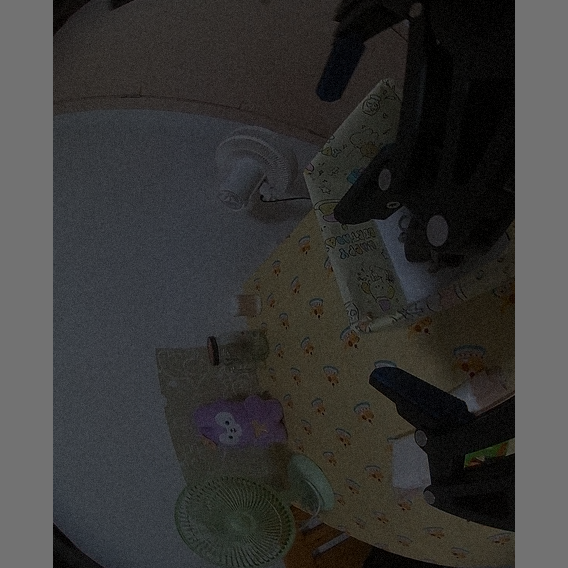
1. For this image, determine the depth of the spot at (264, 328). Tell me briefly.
Roughly 59.4 centimeters.
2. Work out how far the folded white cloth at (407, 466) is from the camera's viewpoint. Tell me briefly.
Close to 18.0 centimeters.
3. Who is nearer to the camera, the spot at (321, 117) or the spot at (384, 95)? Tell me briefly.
Should be the spot at (384, 95).
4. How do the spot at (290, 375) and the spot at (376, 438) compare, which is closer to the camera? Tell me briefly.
Closer: the spot at (376, 438)
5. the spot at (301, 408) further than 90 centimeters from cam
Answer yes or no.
No.
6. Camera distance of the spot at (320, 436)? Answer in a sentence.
The depth is 39.0 centimeters.
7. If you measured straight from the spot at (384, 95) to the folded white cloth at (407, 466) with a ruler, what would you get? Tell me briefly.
Around 39.4 centimeters.
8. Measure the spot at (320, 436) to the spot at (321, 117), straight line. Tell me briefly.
Best guess: 135.8 centimeters.
